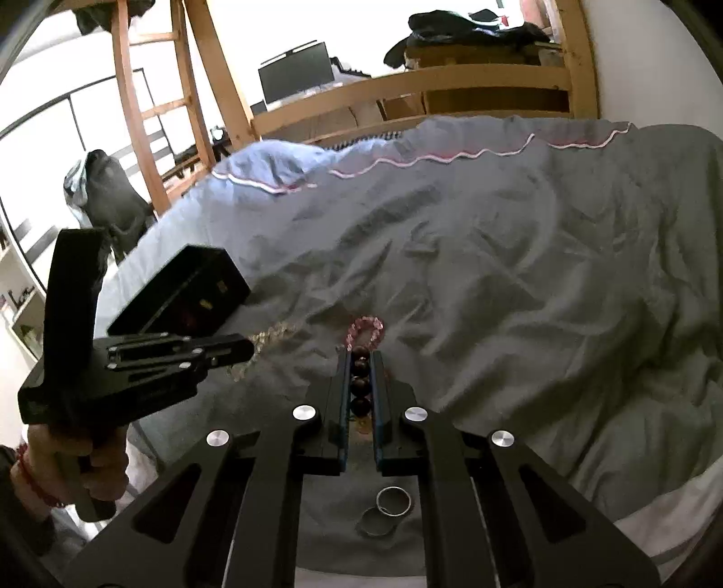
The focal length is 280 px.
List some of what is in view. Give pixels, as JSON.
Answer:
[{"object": "brown bead bracelet", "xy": [360, 380]}]

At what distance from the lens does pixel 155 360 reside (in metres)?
0.130

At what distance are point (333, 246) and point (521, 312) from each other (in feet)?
0.627

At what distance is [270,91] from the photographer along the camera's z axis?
1.514 metres

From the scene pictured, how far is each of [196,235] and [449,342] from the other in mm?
456

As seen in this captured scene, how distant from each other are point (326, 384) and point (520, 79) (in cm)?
87.5

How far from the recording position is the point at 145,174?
1.815ft

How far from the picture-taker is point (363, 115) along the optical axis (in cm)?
168.1

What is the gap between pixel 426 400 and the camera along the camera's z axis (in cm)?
16.3

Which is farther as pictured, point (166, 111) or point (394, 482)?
point (166, 111)

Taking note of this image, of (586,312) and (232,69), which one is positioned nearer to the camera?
(586,312)

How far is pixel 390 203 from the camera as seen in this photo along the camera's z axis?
32.8 cm

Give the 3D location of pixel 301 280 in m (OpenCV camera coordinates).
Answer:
(-0.061, -0.012, 0.281)

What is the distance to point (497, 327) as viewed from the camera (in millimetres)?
174

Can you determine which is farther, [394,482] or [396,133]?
[396,133]

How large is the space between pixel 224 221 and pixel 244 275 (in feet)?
0.585

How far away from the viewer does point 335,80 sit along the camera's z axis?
4.848 ft

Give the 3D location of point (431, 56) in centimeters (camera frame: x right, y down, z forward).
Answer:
(20.6, -69.1, 58.2)
